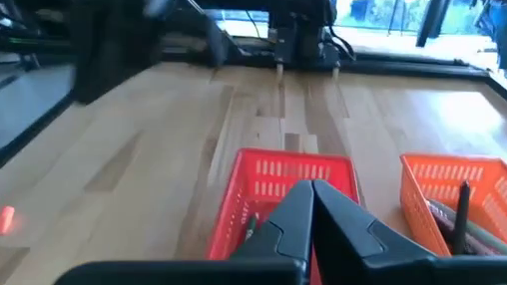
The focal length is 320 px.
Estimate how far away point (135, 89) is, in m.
0.521
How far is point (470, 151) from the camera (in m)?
0.443
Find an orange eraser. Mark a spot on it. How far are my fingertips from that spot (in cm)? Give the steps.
Where the fingertips would meet: pixel (315, 191), depth ≈ 10.9 cm
Orange eraser: pixel (5, 216), depth ≈ 29.0 cm
Ahead = object depth - fingertip depth = 29.0 - 10.9 = 18.1 cm
Right of the fingertips ≈ -26.4 cm
Down from the fingertips ≈ 5.4 cm
Distance = √(ahead² + right² + down²) = √(18.1² + (-26.4)² + 5.4²) = 32.5 cm
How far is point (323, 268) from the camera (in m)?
0.085
